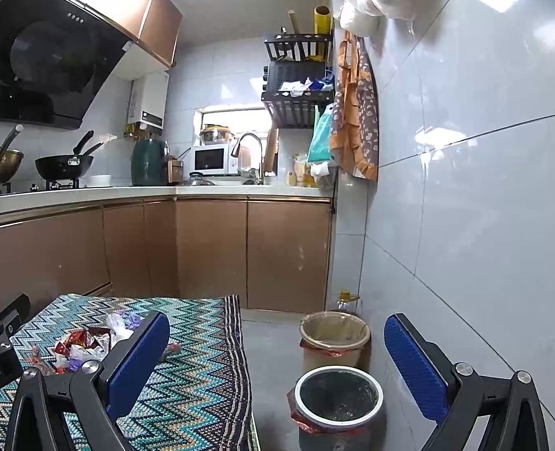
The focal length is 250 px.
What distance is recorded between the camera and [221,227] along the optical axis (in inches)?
55.08

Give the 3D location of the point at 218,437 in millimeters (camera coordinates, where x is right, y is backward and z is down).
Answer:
(-80, -242, 281)

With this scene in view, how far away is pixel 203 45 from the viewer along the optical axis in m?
1.817

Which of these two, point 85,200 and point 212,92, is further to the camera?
point 212,92

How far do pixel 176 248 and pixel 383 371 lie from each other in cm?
127.7

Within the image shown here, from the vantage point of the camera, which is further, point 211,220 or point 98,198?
point 211,220

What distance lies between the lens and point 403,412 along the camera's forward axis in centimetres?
43.1

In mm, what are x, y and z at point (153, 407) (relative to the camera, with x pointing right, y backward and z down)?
(-190, -275, 274)

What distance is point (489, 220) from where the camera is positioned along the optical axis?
27.4 centimetres

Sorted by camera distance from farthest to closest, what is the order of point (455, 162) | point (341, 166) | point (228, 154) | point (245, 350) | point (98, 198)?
1. point (228, 154)
2. point (245, 350)
3. point (341, 166)
4. point (98, 198)
5. point (455, 162)

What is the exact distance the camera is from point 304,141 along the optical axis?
183.3 cm

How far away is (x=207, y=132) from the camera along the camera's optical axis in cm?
193.4

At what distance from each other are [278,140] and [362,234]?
1.066 metres

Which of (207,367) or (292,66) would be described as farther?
(292,66)

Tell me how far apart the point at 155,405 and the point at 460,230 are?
0.581 meters

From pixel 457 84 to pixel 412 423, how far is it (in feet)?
2.302

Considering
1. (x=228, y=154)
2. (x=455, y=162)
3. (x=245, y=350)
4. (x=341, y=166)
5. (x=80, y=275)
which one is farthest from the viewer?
(x=228, y=154)

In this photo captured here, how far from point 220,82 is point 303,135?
0.861 meters

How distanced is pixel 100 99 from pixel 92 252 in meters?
1.169

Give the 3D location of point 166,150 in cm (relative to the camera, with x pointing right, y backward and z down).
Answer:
(-72.9, -149.9, -50.3)

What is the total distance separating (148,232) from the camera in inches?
45.52

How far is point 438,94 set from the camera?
40.1cm

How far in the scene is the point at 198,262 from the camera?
1445mm
